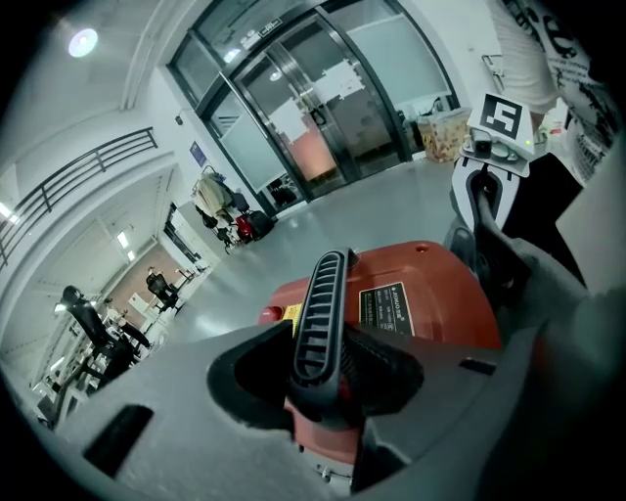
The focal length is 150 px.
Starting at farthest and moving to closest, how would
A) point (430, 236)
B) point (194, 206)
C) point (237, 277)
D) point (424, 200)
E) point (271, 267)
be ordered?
point (194, 206), point (237, 277), point (271, 267), point (424, 200), point (430, 236)

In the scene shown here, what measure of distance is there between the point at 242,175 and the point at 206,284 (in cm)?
207.1

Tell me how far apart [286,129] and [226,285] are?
2306 mm

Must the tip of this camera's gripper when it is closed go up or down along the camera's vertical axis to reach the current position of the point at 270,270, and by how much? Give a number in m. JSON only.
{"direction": "down", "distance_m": 0.132}

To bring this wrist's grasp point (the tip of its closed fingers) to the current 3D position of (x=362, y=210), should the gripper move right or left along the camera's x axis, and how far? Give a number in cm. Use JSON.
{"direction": "right", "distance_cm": 43.1}

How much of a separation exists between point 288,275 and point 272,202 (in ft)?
7.253

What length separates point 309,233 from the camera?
1471 millimetres

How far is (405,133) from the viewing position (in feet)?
4.751

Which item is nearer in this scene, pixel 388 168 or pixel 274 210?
pixel 388 168

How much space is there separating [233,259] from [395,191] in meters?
2.549

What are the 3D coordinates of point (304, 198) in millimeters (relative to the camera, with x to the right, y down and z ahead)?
(-137, -875, 2424)

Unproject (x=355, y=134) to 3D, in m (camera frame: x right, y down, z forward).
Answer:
(0.577, -1.557, 1.656)

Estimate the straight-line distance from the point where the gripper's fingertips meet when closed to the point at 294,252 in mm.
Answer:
1190

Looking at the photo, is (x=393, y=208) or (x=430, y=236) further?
(x=393, y=208)

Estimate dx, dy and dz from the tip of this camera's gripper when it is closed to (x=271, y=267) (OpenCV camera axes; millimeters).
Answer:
(-383, 111, 1196)

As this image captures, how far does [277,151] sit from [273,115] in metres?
0.547

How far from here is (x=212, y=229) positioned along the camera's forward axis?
304.8cm

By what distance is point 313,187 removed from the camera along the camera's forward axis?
233.5 centimetres

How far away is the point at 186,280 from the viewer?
576.3 centimetres

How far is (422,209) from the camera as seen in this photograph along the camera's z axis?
32.24 inches

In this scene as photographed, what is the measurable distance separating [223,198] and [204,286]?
1.513 metres

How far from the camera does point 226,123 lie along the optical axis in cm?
193.2

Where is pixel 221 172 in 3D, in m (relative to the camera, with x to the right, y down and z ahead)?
(-1.606, -1.357, 2.186)

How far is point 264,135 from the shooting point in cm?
187.6

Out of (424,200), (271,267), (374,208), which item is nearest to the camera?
(424,200)

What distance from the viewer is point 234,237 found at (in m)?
2.669

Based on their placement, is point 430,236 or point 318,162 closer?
point 430,236
